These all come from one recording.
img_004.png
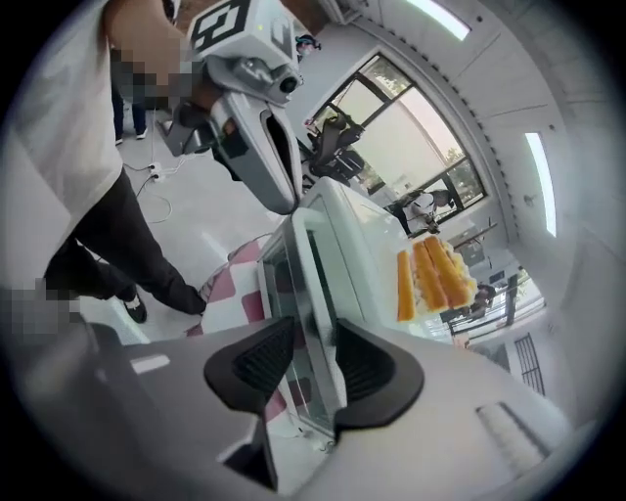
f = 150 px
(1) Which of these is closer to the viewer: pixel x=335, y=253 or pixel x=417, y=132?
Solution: pixel x=335, y=253
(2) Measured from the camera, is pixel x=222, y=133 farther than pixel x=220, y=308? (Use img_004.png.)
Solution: nope
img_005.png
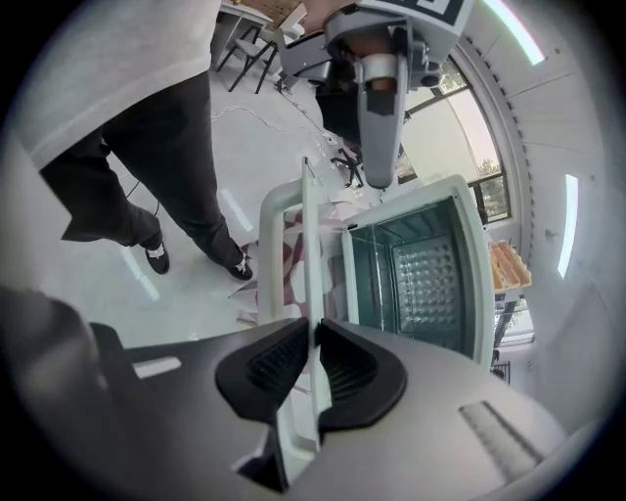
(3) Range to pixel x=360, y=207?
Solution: roughly 18.5 inches
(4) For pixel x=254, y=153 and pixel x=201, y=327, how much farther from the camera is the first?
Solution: roughly 21.0 inches
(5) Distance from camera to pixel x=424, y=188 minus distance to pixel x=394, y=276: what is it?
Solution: roughly -9.0 inches
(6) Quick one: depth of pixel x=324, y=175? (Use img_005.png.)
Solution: roughly 68.0 inches
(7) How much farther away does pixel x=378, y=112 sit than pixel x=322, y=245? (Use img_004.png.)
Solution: roughly 77.1 inches
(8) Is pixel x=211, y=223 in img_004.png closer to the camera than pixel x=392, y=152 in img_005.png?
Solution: nope
